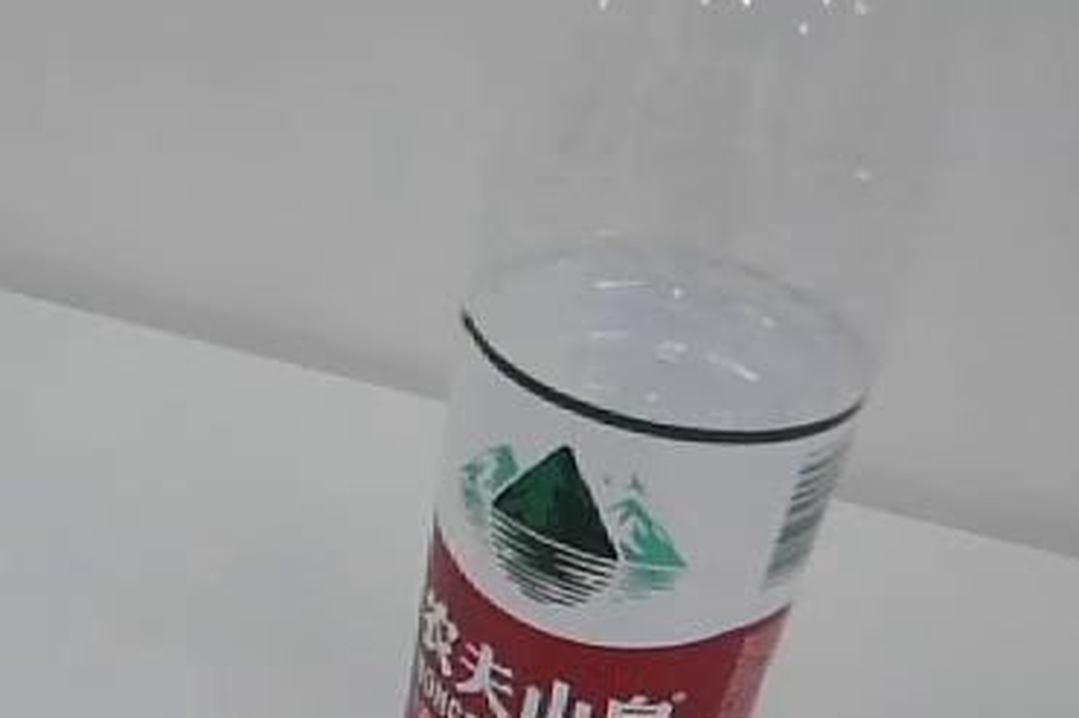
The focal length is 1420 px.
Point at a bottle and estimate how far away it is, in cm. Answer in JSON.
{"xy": [711, 175], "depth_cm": 40.6}
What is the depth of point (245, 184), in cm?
45.6
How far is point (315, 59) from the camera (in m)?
0.425
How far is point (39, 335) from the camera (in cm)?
46.8
